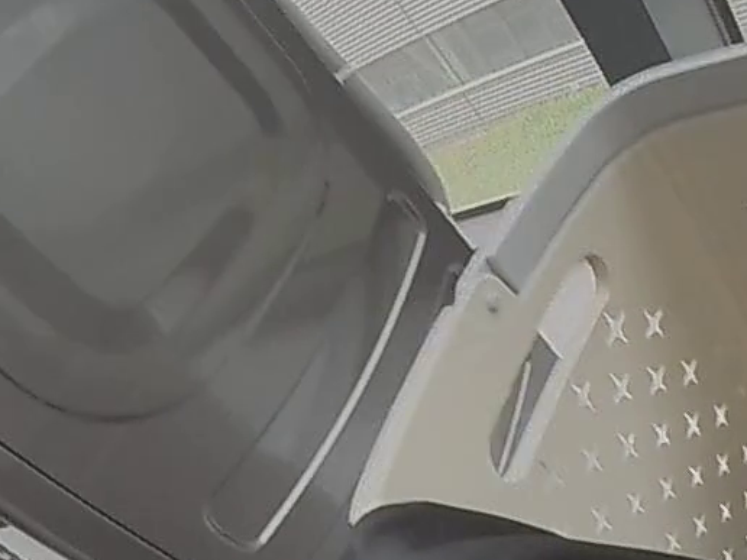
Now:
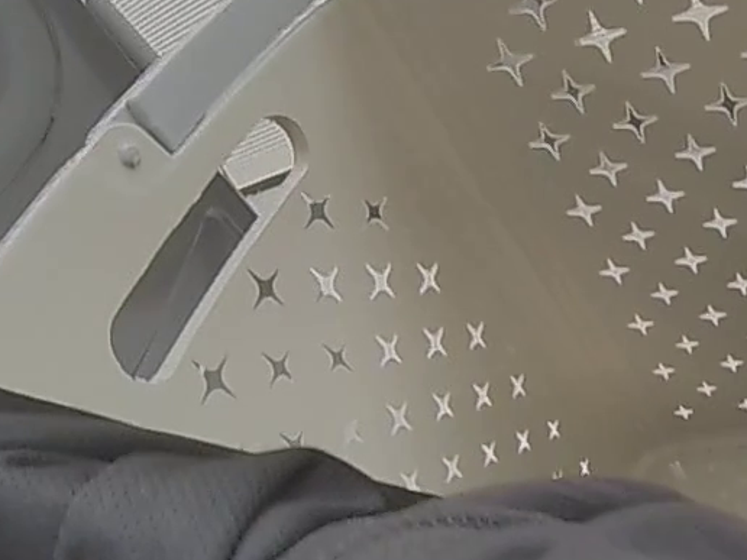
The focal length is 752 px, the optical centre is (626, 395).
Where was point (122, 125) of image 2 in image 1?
[486, 277]
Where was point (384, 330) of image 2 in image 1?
[658, 418]
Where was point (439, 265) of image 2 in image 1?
[697, 361]
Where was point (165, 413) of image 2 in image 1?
[520, 501]
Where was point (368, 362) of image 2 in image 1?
[646, 445]
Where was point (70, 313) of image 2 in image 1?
[462, 433]
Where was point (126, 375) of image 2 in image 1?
[497, 474]
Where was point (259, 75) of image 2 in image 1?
[575, 223]
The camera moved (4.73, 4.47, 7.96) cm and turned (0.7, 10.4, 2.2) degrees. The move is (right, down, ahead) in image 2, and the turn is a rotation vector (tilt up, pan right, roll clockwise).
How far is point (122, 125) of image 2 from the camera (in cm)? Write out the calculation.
In image 1: (486, 277)
Lens distortion: too large to triangulate
Estimated depth ≈ 20.0 cm
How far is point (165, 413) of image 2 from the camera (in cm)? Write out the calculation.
In image 1: (520, 501)
Lens distortion: too large to triangulate
Estimated depth ≈ 21.2 cm
